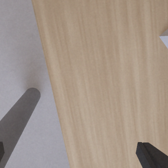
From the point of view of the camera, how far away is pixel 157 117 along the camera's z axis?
21.9 cm

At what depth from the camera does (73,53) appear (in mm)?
191

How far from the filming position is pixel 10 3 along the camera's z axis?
841 mm

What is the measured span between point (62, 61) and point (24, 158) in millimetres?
1064

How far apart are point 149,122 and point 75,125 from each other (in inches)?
3.63

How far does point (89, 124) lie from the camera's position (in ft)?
0.703

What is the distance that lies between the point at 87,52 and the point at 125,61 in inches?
1.74

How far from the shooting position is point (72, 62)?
19.4 cm

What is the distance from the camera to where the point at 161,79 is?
207 millimetres

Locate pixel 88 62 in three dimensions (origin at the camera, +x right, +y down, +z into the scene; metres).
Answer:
(0.005, -0.024, 0.195)

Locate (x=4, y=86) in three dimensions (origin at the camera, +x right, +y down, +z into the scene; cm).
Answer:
(-45.2, 1.4, 94.1)

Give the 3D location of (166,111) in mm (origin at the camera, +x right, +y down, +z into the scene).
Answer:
(100, 33, 218)

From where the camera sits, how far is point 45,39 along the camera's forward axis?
18.5cm

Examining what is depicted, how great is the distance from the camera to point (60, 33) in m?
0.185

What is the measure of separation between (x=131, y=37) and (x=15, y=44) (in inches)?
32.68

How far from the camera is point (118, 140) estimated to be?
223 mm
